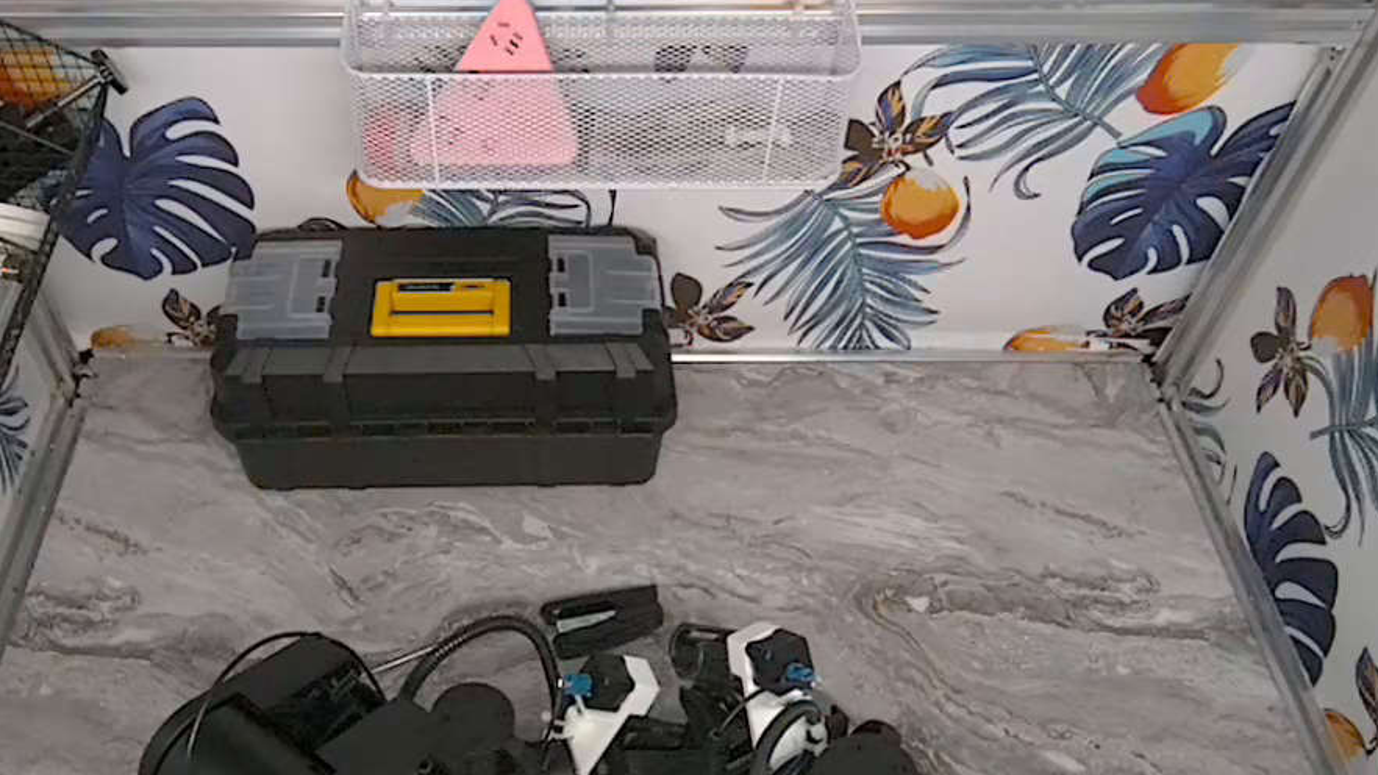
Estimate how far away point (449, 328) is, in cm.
102.2
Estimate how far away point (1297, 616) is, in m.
1.073
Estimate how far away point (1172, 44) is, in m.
0.991
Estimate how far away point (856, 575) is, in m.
1.072
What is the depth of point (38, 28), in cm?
94.7
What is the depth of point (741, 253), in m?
1.169
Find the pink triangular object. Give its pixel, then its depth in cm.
(505, 100), 93.8 cm
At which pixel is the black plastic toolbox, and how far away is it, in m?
(353, 357), 0.995 m
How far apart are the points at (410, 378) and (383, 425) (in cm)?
5.3
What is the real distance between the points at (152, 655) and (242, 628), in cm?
7.9
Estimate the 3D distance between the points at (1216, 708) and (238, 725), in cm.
82.8
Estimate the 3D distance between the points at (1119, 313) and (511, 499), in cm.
68.8
